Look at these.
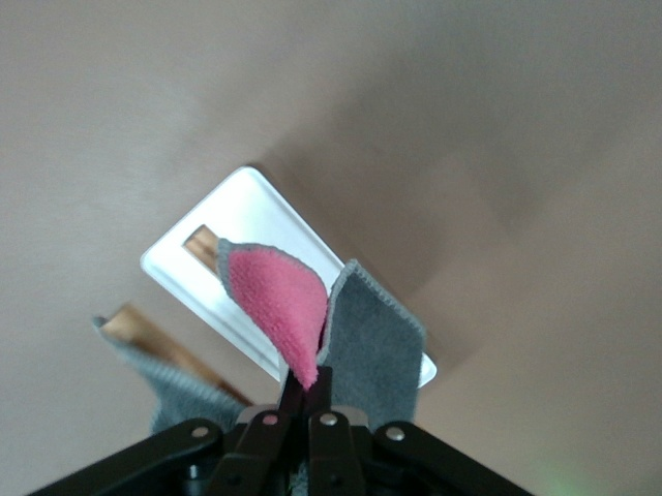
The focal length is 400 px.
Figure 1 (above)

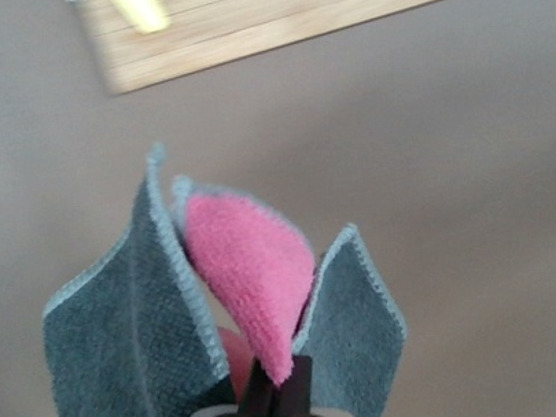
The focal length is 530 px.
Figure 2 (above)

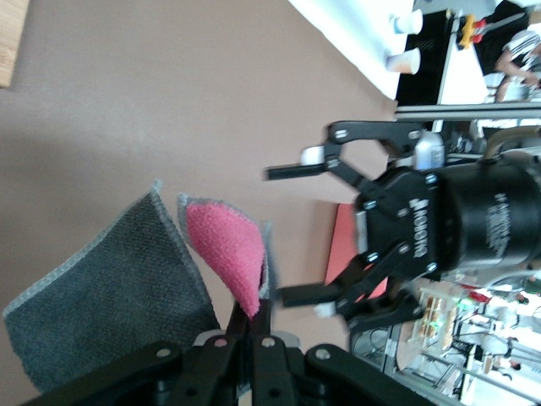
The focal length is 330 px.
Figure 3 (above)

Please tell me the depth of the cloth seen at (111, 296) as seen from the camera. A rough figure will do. 6 inches
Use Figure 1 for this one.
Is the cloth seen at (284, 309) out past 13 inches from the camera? No
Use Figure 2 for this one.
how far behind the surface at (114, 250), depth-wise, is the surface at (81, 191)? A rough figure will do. 9 inches
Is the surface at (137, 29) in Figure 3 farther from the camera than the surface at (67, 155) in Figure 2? Yes
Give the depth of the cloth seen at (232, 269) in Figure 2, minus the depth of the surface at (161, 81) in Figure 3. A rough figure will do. -14 inches
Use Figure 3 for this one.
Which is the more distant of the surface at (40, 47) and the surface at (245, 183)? The surface at (245, 183)
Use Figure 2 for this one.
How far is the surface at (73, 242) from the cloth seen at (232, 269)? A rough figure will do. 12 inches
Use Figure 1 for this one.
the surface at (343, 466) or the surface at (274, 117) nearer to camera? The surface at (343, 466)
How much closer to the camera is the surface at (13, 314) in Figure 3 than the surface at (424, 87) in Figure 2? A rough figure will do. 11 inches
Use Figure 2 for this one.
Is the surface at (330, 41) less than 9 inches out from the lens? No
